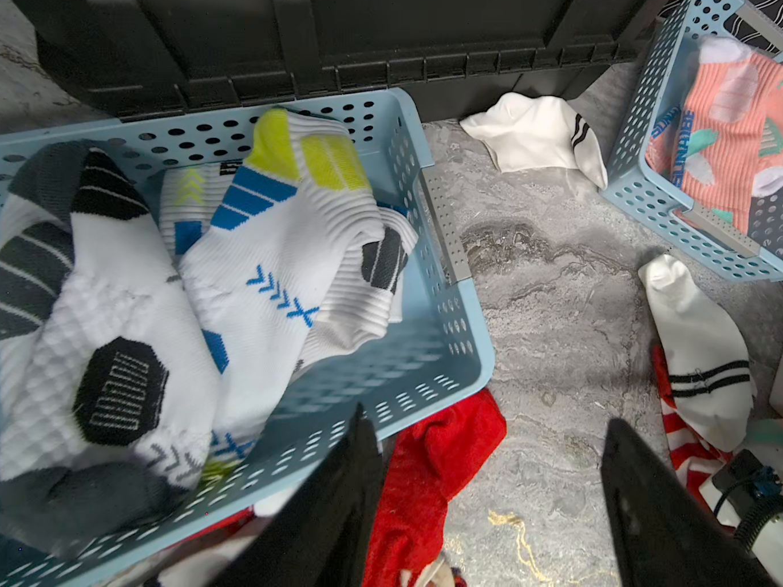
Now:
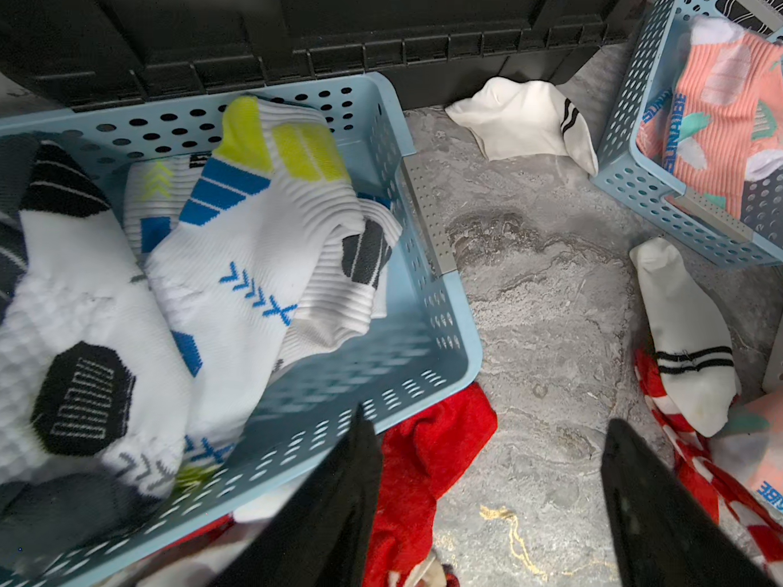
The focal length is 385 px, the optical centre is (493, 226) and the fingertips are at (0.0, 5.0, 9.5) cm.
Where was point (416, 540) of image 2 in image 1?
[428, 540]
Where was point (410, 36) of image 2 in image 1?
[431, 55]
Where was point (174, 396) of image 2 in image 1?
[203, 391]
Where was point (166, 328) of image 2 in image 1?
[197, 326]
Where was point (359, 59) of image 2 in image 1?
[383, 75]
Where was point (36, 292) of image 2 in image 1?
[81, 289]
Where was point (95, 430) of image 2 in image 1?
[129, 421]
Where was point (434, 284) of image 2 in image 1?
[448, 291]
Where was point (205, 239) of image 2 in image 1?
[234, 243]
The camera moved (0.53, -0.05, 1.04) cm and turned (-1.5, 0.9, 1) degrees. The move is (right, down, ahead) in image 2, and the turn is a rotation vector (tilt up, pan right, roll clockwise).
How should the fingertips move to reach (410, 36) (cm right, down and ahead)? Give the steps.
In image 1: (431, 55)
Lens distortion: small
With the camera's turn undone = (431, 55) rotated by (1.5, -0.9, -1) degrees = (421, 43)
Shift in x = 421 - 410 = 11 px
Pixels from centre = 421 - 493 = -72 px
Depth = (focal length * move right - pixels from centre * move ahead) / shift = (385 * 0.53 - (-72) * 1.04) / 11 = (204.05 - (-74.88)) / 11 = 278.93 / 11 = 25.4 cm
Right of the camera ~ -5.5 cm
Down from the camera ~ -11.7 cm
Offset = (right, down, depth) - fingertips = (-5.5, -11.7, 25.4) - (0.0, 5.0, 9.5) = (-5.5, -16.7, 15.9) cm
Would the fingertips close on that exact spot? no
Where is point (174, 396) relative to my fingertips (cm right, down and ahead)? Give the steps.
In image 1: (203, 391)
Lens distortion: small
With the camera's turn undone = (203, 391) rotated by (1.5, -0.9, -1) degrees = (200, 386)
Shift in x = 200 - 174 = 26 px
Pixels from centre = 200 - 493 = -293 px
Depth = (focal length * move right - pixels from centre * move ahead) / shift = (385 * 0.53 - (-293) * 1.04) / 26 = (204.05 - (-304.72)) / 26 = 508.77 / 26 = 19.6 cm
Right of the camera ~ -16.3 cm
Down from the camera ~ 8.1 cm
Offset = (right, down, depth) - fingertips = (-16.3, 8.1, 19.6) - (0.0, 5.0, 9.5) = (-16.3, 3.1, 10.1) cm
Would the fingertips close on that exact spot? no
